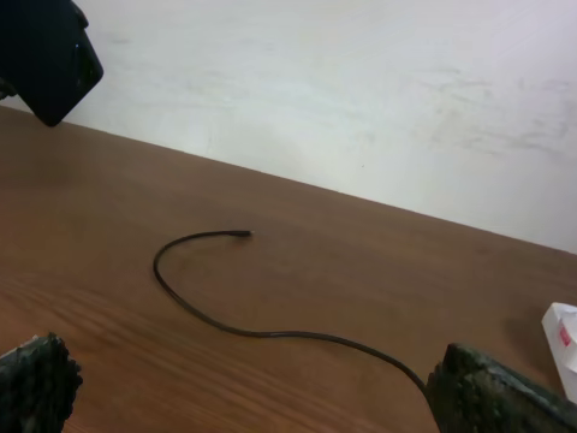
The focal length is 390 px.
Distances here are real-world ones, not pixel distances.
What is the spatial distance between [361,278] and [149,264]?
0.230 m

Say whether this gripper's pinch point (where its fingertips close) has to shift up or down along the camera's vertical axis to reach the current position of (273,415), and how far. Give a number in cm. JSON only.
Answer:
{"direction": "down", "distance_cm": 10.6}

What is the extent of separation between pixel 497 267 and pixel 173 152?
539 millimetres

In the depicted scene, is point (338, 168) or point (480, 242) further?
point (338, 168)

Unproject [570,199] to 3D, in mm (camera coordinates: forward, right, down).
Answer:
(549, 375, -23)

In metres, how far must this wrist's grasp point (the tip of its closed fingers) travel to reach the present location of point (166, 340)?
0.249

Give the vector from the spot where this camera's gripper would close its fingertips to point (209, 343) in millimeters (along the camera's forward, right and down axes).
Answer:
(227, -58, 72)

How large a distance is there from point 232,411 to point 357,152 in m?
0.436

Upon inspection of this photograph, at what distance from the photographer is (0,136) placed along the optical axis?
646mm

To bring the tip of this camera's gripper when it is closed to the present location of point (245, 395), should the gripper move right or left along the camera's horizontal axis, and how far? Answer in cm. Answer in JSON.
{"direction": "left", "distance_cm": 2.4}

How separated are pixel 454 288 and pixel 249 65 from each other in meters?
0.428

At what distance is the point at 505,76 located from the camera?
0.509 meters

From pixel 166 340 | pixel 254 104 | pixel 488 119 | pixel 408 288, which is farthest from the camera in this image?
pixel 254 104

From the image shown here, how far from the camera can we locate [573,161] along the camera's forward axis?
0.528 metres

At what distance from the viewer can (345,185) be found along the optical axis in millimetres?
638

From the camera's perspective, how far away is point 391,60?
0.540 meters

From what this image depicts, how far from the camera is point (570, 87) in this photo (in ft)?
1.624

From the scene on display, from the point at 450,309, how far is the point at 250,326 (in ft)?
0.691

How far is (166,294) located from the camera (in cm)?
36.5

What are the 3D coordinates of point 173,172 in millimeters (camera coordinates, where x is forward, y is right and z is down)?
(618, -186, -71)

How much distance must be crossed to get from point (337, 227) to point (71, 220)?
1.105ft

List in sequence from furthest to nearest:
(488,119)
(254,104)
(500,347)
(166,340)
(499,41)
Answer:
1. (254,104)
2. (488,119)
3. (499,41)
4. (500,347)
5. (166,340)

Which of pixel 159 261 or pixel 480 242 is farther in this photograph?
pixel 480 242

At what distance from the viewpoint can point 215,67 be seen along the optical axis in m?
0.621

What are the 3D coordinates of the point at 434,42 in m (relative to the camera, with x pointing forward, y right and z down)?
(0.517, 0.187, -0.224)

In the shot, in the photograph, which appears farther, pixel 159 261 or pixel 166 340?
pixel 159 261

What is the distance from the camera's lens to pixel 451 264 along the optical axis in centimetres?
49.7
